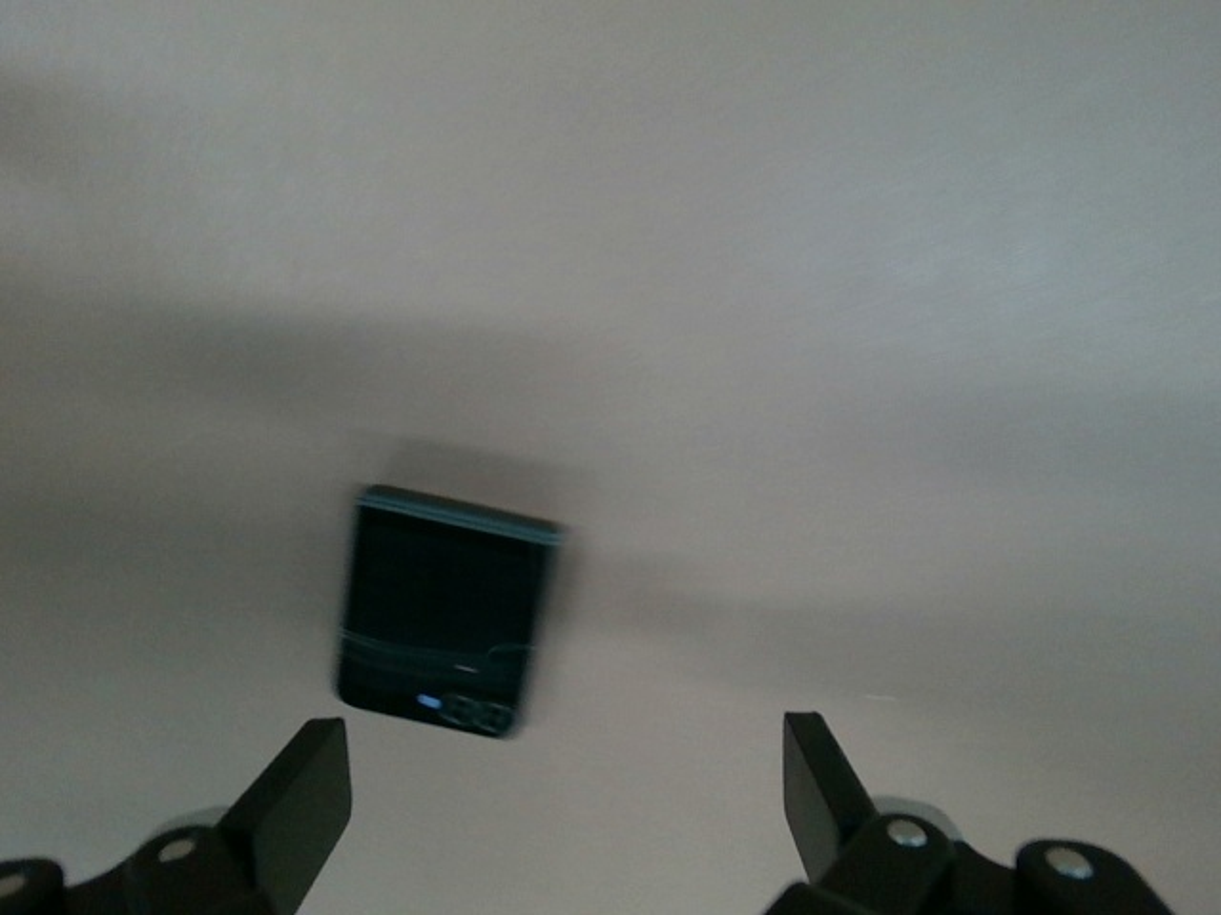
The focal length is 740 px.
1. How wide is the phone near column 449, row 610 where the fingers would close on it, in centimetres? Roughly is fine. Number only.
7
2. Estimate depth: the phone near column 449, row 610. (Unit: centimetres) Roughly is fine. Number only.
26
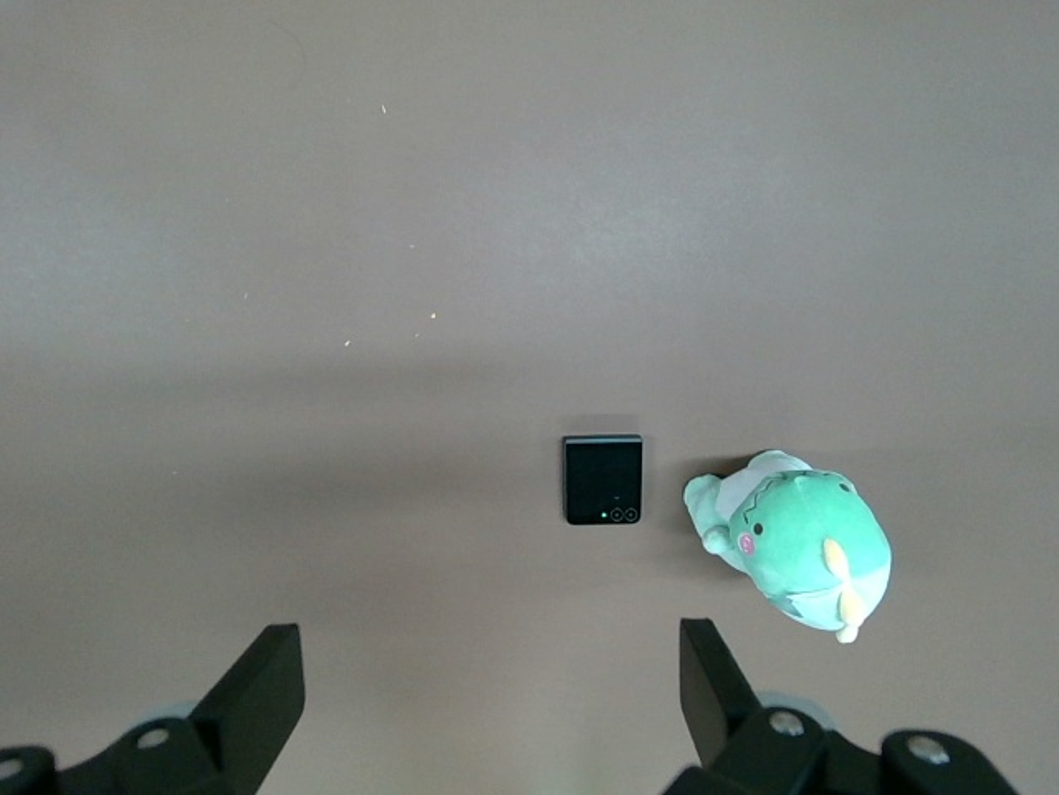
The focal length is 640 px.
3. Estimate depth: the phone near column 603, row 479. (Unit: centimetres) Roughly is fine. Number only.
59
